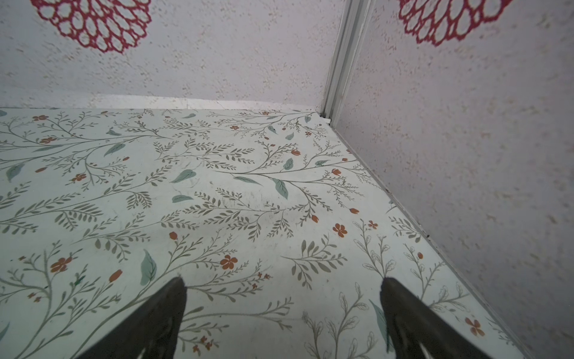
The range from the camera to the floor at 248,186 is 27.2 centimeters.
The surface at 355,316 is at a depth of 17.4 centimeters.
From the viewpoint of this photo, the surface at 435,203 is 30.0 centimeters away.
Between the surface at 303,293 and the surface at 480,67, the one that lies farther from the camera is the surface at 480,67.
